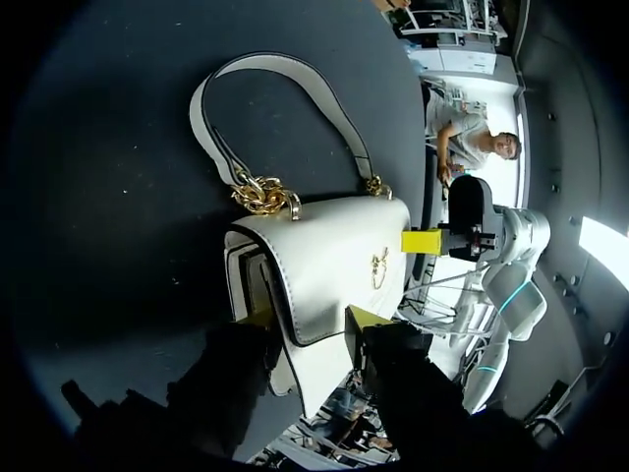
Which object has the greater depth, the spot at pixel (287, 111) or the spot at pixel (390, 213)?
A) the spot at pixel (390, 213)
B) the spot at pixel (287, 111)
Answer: A
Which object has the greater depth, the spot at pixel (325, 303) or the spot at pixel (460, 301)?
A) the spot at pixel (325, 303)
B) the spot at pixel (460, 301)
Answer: B
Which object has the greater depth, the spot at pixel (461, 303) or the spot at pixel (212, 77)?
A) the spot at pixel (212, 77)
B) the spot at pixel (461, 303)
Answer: B
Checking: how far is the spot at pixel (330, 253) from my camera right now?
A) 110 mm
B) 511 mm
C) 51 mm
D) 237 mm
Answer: A
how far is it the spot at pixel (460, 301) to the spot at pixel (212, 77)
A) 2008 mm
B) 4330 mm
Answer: A
